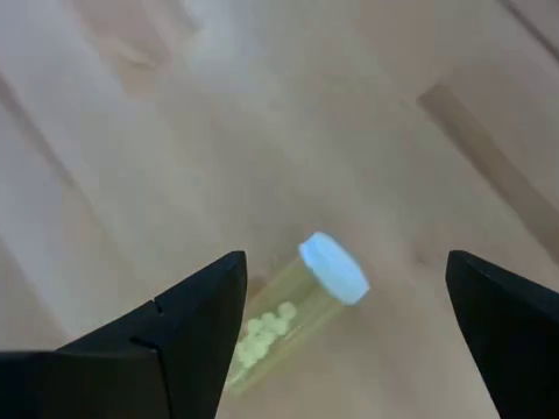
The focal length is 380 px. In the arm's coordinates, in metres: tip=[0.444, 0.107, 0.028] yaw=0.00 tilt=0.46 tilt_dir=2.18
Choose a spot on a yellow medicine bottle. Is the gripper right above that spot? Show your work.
Yellow medicine bottle: at (282, 320)
Where the gripper would land: (372, 256)
Gap right in the picture ~ -0.035 m
Gap up in the picture ~ -0.026 m
Picture right, in the arm's axes = (cos(yaw), sin(yaw)) = (cos(0.00), sin(0.00)) = (1.000, 0.000)
Picture up, in the arm's axes = (-sin(yaw), cos(yaw)) = (0.000, 1.000)
Move = gap right * picture right + gap up * picture up = -0.035 * (1.000, 0.000) + (-0.026) * (0.000, 1.000) = (-0.035, -0.026) m
Target = tip + move = (0.444, 0.107) + (-0.035, -0.026) = (0.409, 0.081) m
Distance to move = sqrt((-0.035)**2 + (-0.026)**2) = 0.044 m
Lined up (within 0.02 m)? 0.044 >= 0.02, so no
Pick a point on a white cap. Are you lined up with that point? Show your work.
White cap: at (334, 267)
Where the gripper would land: (372, 256)
Gap right in the picture ~ -0.012 m
Gap up in the picture ~ -0.003 m
Picture right, in the arm's axes = (cos(yaw), sin(yaw)) = (cos(0.00), sin(0.00)) = (1.000, 0.000)
Picture up, in the arm's axes = (-sin(yaw), cos(yaw)) = (0.000, 1.000)
Move = gap right * picture right + gap up * picture up = -0.012 * (1.000, 0.000) + (-0.003) * (0.000, 1.000) = (-0.012, -0.003) m
Target = tip + move = (0.444, 0.107) + (-0.012, -0.003) = (0.432, 0.104) m
Distance to move = sqrt((-0.012)**2 + (-0.003)**2) = 0.012 m
Lined up (within 0.02 m)? 0.012 < 0.02, so yes
